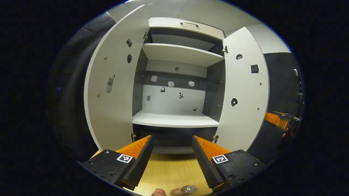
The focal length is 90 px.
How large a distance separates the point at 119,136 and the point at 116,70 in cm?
23.6

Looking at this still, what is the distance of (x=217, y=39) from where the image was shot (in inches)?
15.81

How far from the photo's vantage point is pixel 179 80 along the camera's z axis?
0.64 meters

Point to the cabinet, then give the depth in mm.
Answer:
[174,119], 438 mm

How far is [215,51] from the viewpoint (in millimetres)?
493

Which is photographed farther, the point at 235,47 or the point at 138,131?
the point at 138,131

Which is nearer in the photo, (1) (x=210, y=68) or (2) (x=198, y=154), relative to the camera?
(2) (x=198, y=154)

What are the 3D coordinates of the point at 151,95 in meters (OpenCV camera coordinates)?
(-0.169, -0.026, 0.625)

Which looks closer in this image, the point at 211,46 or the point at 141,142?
the point at 141,142

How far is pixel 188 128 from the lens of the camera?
65.4 centimetres

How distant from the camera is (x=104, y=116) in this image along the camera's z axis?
158mm

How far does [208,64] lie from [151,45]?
0.44 metres

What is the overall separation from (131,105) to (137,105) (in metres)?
0.15

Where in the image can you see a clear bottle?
(188, 188)

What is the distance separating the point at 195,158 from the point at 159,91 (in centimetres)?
59.4

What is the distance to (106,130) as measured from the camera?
160mm

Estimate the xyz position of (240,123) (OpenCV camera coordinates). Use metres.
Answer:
(0.261, 0.111, 0.259)

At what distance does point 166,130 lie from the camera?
1.953 ft

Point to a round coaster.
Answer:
[173, 192]

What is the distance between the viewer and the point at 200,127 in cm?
38.2
